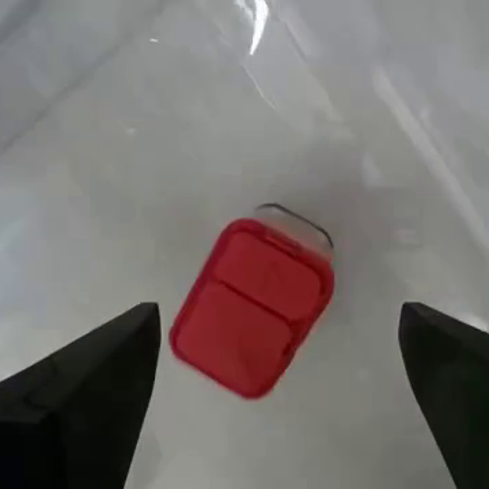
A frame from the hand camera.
[request] Gripper aimed at the red boxy container near (253,306), within 1 cm?
[reply] nope
[request] how far forward must the claw go to be level with the red boxy container near (253,306)
(in centimeters) Tell me briefly.
[reply] Something like 5.2 cm.
